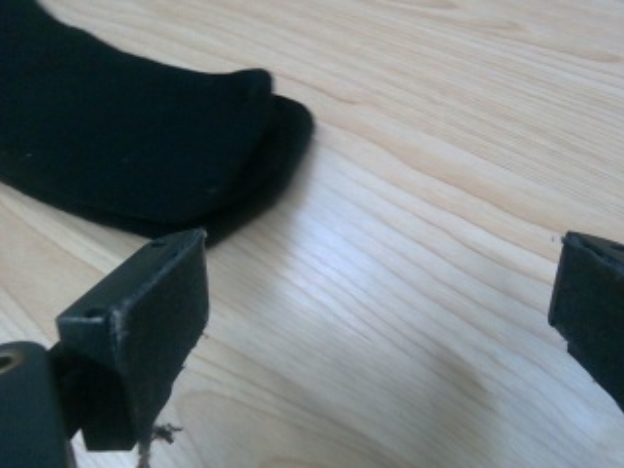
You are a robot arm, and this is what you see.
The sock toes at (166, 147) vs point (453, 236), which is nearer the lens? point (453, 236)
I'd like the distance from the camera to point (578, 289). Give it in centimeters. 8.3 centimeters
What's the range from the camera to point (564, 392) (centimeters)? 11.5 centimeters
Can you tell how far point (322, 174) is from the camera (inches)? 6.4 inches
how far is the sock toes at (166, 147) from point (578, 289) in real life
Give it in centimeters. 14.8 centimeters
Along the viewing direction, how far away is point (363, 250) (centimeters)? 14.4 centimeters
